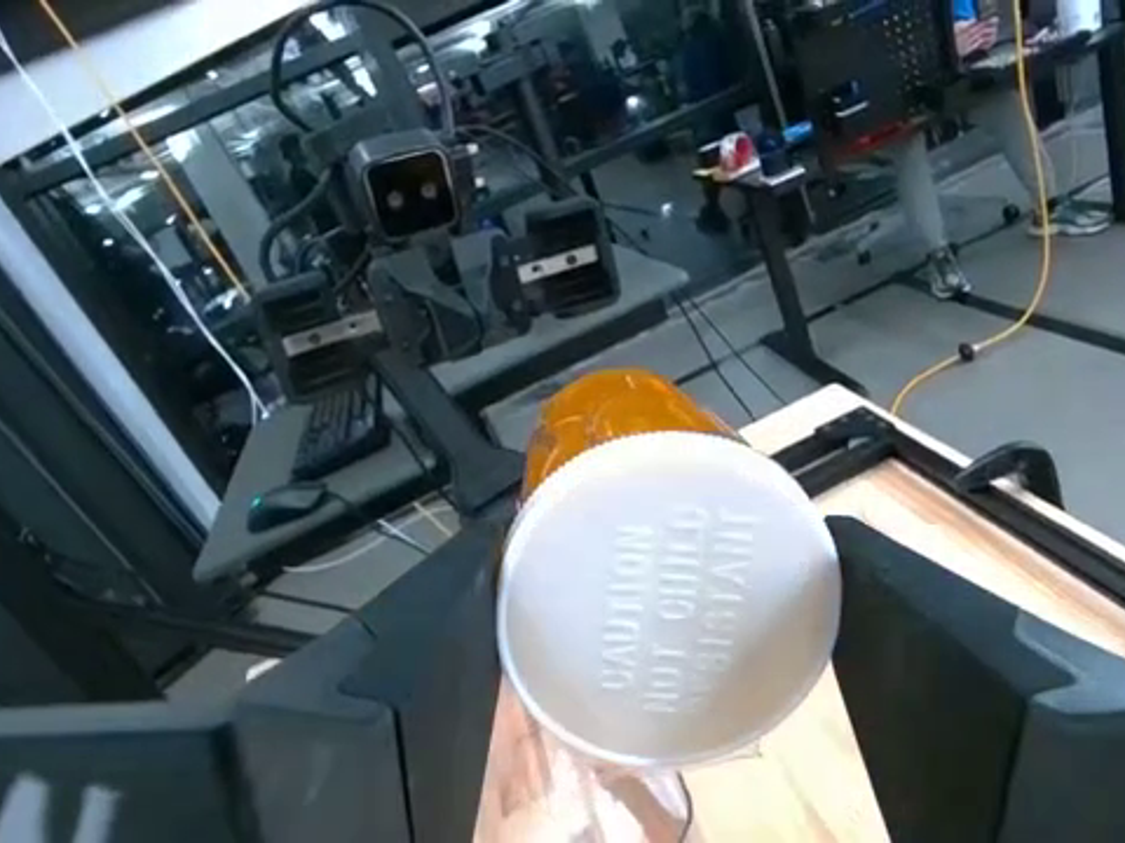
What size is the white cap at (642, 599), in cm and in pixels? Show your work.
True size: about 4.2 cm
Opposite edges: (500, 599), (840, 599)
Size in the image = 840 - 500 = 340 px
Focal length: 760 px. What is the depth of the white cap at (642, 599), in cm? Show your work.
Depth = focal length * true size / size in the image = 760 * 4.2 / 340 = 9.4 cm
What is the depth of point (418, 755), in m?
0.069
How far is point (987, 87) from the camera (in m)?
2.267
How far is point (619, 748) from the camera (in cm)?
9.5
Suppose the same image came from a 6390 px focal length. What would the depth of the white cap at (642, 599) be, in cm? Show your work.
Depth = focal length * true size / size in the image = 6390 * 4.2 / 340 = 78.9 cm
